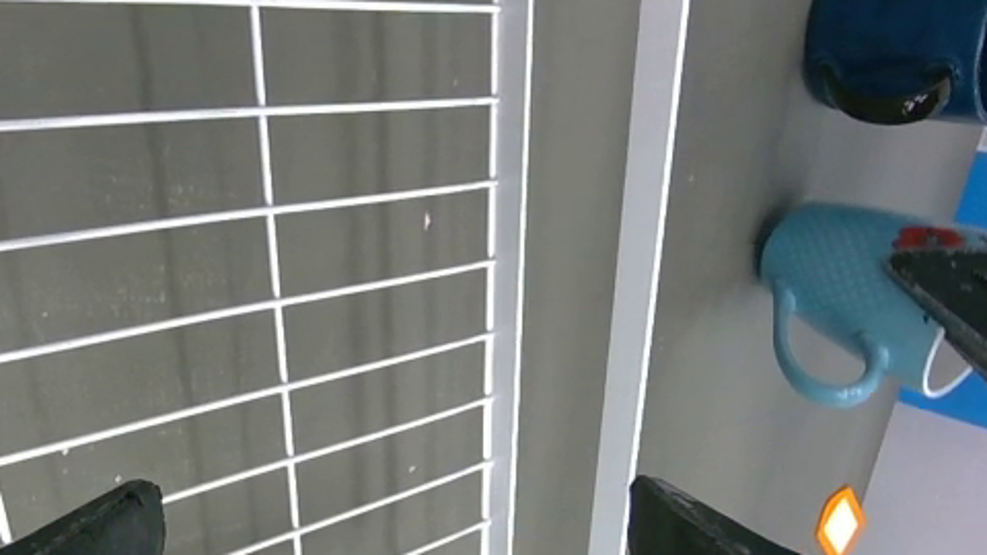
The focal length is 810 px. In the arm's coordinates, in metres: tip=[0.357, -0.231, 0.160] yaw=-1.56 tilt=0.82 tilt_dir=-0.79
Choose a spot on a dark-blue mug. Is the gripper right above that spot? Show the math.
Dark-blue mug: at (922, 21)
Where the gripper would land: (126, 337)
Error right in the image ~ 0.363 m
Error up in the image ~ 0.106 m
Image right, in the arm's axes = (cos(yaw), sin(yaw)) = (cos(-1.56), sin(-1.56)) = (0.011, -1.000)
Image up, in the arm's axes = (-sin(yaw), cos(yaw)) = (1.000, 0.011)
Move = error right * image right + error up * image up = 0.363 * (0.011, -1.000) + 0.106 * (1.000, 0.011) = (0.110, -0.362) m
Goal = tip + move = (0.357, -0.231) + (0.110, -0.362) = (0.467, -0.593) m
Length of the move = sqrt(0.110**2 + (-0.362)**2) = 0.378 m
Lined up (within 0.02 m)? 0.378 >= 0.02, so no
